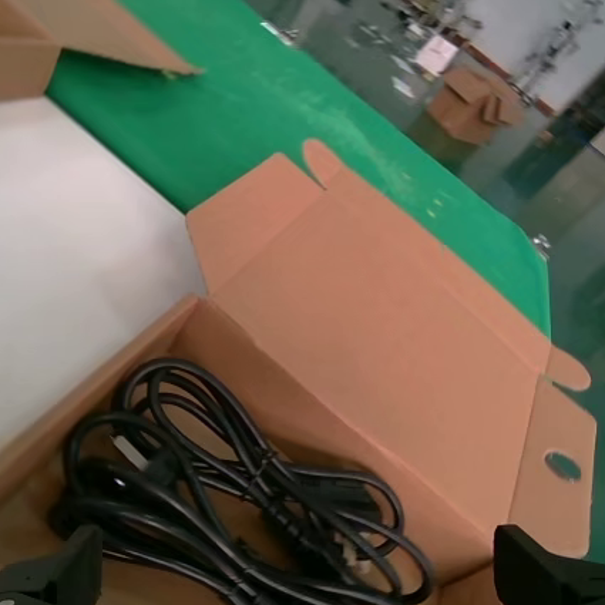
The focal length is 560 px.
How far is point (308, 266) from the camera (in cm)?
38.1
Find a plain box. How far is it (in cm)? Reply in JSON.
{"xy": [476, 103], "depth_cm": 328.8}
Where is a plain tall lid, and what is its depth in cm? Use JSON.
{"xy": [70, 6], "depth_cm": 55.4}
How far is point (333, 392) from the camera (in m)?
0.33
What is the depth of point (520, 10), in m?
5.19
